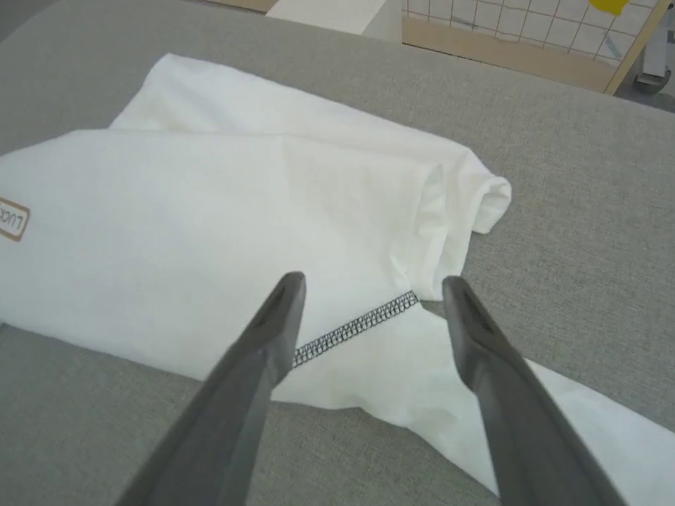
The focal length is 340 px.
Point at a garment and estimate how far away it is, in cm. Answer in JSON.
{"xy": [121, 236], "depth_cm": 18.6}
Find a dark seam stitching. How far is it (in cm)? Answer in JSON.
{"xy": [396, 306], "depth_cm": 16.8}
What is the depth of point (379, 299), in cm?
16.9
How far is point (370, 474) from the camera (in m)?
0.153
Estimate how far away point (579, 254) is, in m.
0.189
